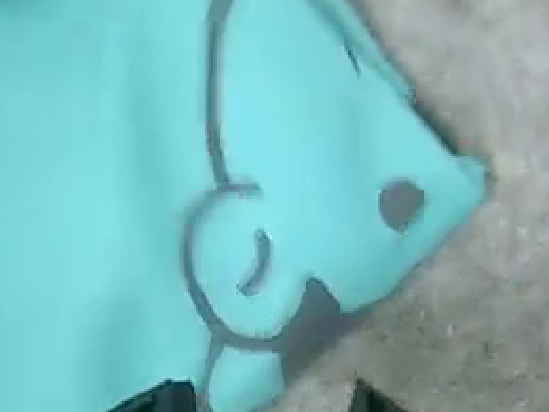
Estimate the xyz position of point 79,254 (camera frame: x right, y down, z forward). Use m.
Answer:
(-0.036, 0.009, 0.177)

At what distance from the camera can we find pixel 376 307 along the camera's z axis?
0.18 meters

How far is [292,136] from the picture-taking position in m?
0.18

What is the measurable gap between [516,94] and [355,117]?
0.03 metres

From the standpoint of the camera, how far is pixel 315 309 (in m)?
0.18

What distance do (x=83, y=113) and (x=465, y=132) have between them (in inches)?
2.83

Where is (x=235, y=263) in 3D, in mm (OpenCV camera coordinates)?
(-7, 11, 180)

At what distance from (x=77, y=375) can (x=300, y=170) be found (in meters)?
0.06

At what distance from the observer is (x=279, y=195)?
17.9 cm

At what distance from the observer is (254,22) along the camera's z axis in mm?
174

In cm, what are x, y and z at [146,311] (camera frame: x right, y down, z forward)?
(-2.4, 2.0, 17.9)

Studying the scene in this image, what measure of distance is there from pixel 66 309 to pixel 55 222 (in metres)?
0.02

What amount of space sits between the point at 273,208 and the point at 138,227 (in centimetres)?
2.6

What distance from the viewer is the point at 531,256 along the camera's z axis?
0.19 m

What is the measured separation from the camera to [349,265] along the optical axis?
0.600ft

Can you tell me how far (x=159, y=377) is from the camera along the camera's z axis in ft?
0.59

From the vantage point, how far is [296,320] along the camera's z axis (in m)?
0.18

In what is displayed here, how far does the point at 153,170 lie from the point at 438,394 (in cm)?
7.2
